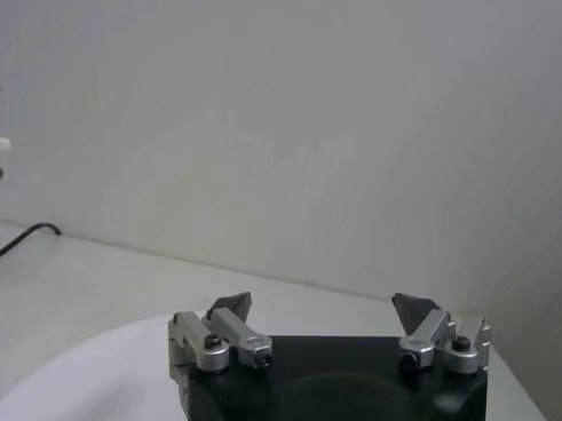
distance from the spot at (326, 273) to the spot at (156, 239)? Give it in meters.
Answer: My estimate is 0.273 m.
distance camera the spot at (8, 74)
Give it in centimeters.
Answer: 59.3 cm or so.
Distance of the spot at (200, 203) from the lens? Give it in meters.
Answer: 0.581 m.
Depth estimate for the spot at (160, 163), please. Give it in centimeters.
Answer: The spot at (160, 163) sits about 57.8 cm away.
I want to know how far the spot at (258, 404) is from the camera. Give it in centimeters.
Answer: About 12.4 cm from the camera.
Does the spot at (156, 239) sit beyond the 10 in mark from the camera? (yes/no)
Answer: yes
